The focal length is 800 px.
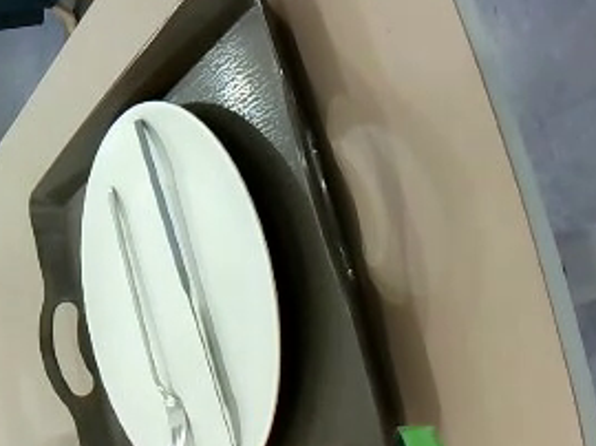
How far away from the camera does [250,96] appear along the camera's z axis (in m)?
0.451

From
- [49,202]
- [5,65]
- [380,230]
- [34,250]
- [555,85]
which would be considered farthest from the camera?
[5,65]

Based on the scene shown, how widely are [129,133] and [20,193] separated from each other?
31.4cm

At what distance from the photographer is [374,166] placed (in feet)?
1.251

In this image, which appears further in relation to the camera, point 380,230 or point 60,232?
point 60,232

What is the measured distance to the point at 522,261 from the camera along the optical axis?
0.319m

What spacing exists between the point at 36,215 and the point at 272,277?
1.178 feet

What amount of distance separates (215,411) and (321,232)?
0.167 metres

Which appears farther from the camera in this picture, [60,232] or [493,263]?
[60,232]

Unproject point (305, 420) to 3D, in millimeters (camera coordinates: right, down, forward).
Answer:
(6, 108, 432)

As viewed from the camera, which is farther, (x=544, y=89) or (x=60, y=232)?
(x=544, y=89)

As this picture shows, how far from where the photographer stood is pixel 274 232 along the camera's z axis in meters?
0.441

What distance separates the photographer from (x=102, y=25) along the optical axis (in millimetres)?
601

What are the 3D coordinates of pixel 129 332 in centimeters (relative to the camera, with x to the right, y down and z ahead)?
(-12.2, 8.0, 56.9)

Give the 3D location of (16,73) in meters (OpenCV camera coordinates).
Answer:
(-1.157, -0.629, 3.140)

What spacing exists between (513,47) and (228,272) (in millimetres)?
996

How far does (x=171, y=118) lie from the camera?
1.576 feet

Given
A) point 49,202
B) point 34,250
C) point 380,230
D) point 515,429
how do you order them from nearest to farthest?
point 515,429 < point 380,230 < point 49,202 < point 34,250

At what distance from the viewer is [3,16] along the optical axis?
2269mm

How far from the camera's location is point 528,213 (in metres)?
0.317

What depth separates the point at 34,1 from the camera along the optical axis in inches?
90.72

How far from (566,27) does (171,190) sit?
92.7cm

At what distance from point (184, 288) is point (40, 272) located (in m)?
0.264
